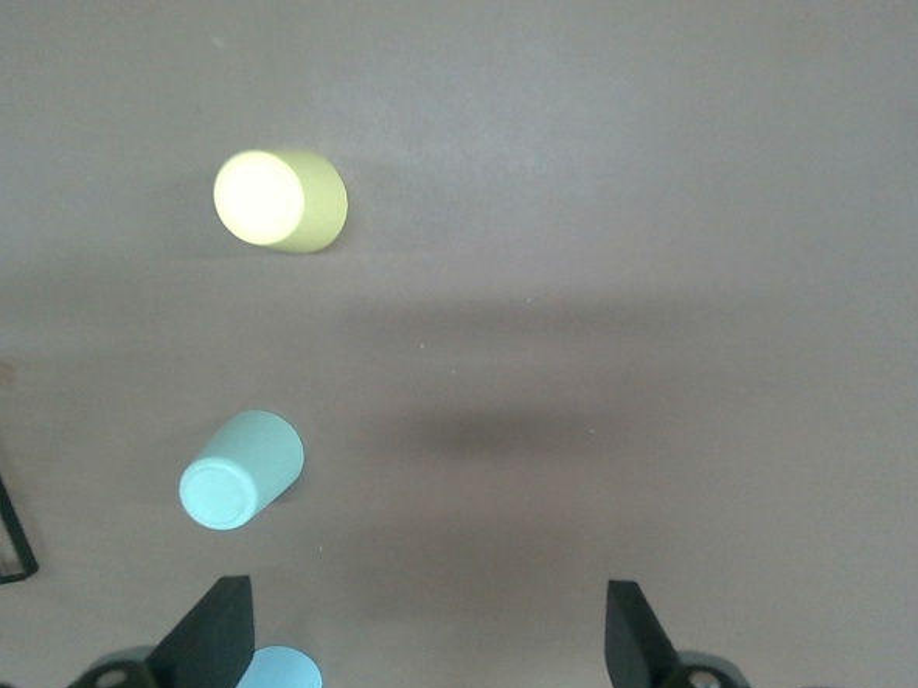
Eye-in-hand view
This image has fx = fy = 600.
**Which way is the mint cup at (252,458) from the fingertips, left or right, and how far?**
Estimate: 14.8 cm left.

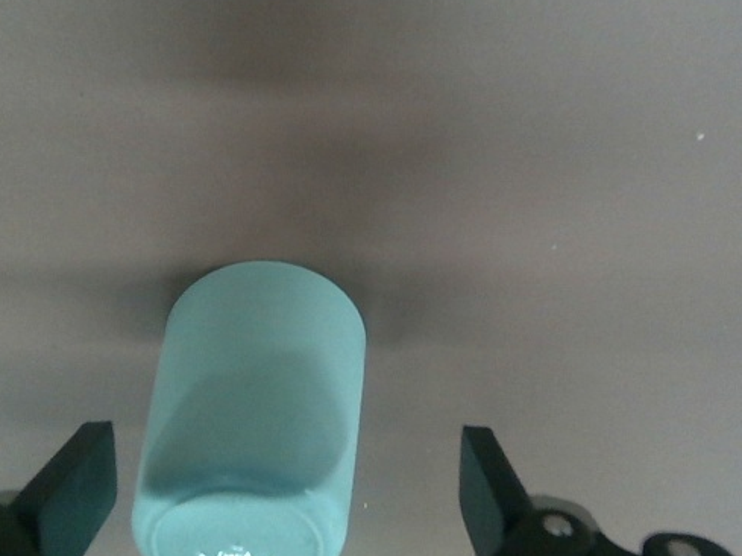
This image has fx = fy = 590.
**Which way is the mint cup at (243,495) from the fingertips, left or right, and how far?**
Estimate: 1.0 cm left.

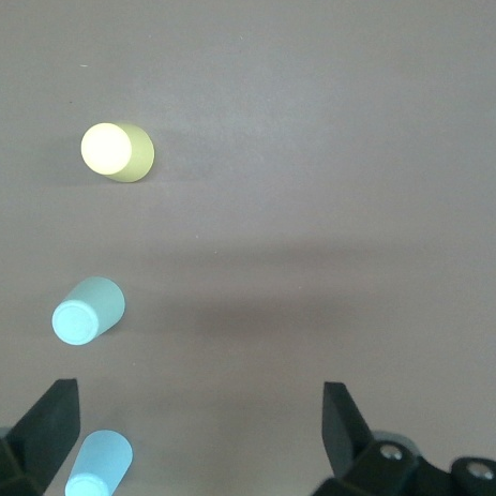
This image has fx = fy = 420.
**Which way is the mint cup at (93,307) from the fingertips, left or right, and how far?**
Estimate: 15.0 cm left.

